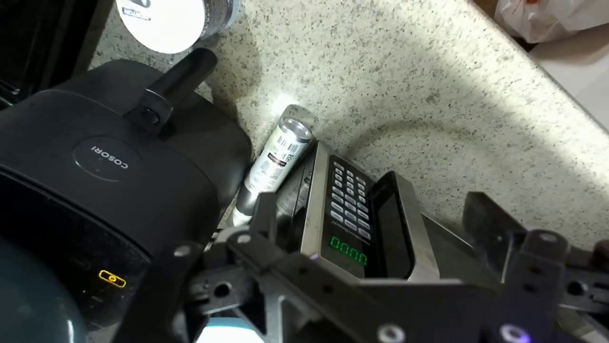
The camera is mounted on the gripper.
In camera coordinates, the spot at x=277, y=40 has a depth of 34 cm.
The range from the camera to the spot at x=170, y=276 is 10 cm.
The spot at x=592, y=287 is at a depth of 11 cm.
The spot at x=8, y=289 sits 25 cm from the camera.
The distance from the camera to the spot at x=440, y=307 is 9 cm.
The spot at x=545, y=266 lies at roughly 9 cm from the camera.
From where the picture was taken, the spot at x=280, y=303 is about 9 cm away.
